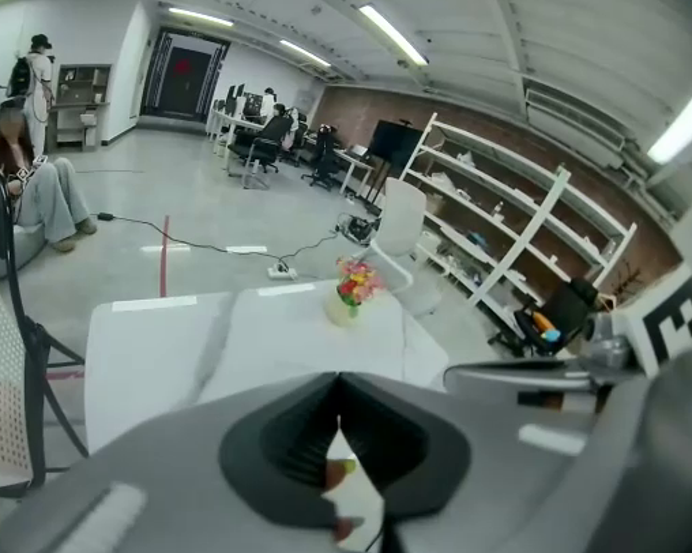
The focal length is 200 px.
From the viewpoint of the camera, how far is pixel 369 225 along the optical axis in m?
2.548

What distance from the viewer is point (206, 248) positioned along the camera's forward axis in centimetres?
119.6

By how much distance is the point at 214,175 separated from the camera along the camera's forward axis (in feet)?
7.145

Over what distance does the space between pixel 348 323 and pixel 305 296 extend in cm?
16.2

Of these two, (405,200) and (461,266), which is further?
(461,266)

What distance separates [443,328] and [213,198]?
2524 millimetres

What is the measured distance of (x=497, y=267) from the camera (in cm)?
217.0

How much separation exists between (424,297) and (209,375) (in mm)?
1016

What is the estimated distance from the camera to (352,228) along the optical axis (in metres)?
2.386

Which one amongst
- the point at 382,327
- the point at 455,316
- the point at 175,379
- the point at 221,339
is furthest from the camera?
the point at 455,316

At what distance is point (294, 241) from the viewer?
175.1 cm

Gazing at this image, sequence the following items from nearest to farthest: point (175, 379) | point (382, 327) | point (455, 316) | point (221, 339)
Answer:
point (175, 379)
point (221, 339)
point (382, 327)
point (455, 316)

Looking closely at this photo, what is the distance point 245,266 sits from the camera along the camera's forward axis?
4.097ft

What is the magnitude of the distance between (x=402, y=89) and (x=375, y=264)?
4.490 metres

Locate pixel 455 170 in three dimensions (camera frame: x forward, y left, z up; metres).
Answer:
(2.888, -1.787, 1.688)

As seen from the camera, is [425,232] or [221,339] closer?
[221,339]

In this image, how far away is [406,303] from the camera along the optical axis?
93.7 centimetres

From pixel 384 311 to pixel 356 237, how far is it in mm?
1610

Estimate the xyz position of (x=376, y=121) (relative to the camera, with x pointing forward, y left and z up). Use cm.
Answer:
(386.3, -71.5, 341.3)

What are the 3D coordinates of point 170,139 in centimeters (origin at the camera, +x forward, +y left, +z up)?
(274.0, 339.8, 268.1)

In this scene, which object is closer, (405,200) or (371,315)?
(371,315)

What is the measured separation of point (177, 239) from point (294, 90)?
5.585 metres

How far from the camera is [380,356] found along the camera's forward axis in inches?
23.43
